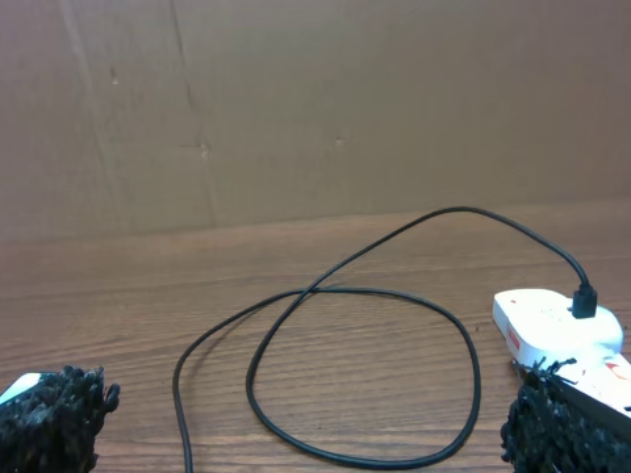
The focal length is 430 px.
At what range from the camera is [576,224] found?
0.544m

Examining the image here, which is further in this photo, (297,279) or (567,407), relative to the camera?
(297,279)

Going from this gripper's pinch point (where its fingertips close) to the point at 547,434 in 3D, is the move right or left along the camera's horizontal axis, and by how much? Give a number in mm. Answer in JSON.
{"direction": "right", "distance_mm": 46}

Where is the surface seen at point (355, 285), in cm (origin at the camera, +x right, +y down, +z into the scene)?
(4.4, 5.4, 46.7)

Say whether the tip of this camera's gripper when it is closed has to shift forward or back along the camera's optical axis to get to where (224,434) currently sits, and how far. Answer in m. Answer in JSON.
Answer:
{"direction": "forward", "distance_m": 0.213}

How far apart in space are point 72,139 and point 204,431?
19.00 inches

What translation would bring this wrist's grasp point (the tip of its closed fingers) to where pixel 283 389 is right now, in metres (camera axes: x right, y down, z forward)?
(-0.025, 0.088, 0.247)

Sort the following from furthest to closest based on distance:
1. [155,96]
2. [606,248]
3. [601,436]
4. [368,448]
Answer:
[155,96]
[606,248]
[368,448]
[601,436]

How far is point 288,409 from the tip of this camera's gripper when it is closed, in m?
0.249

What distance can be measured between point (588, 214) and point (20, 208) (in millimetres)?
823

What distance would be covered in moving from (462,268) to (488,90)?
250 mm

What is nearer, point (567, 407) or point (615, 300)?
point (567, 407)

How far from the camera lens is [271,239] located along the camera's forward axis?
590 mm

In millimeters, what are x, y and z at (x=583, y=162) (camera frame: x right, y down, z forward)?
(375, -104, 597)

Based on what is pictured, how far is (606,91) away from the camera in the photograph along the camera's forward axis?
0.555m

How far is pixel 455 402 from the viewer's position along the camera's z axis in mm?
314

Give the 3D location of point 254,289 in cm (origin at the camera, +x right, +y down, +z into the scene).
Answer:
(-6.9, 5.9, 47.8)

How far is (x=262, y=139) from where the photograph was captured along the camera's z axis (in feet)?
1.952

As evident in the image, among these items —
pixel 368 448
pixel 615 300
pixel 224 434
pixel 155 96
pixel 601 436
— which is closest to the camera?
pixel 601 436

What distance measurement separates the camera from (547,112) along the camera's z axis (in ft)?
1.865

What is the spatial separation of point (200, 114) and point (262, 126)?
0.281 ft

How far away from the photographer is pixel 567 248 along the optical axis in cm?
49.3

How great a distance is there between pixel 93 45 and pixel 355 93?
13.65 inches

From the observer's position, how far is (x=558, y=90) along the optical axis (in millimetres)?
555

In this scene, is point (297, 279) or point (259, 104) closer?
point (297, 279)

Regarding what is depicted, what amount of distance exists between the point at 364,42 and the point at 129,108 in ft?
1.076

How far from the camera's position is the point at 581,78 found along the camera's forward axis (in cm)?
54.8
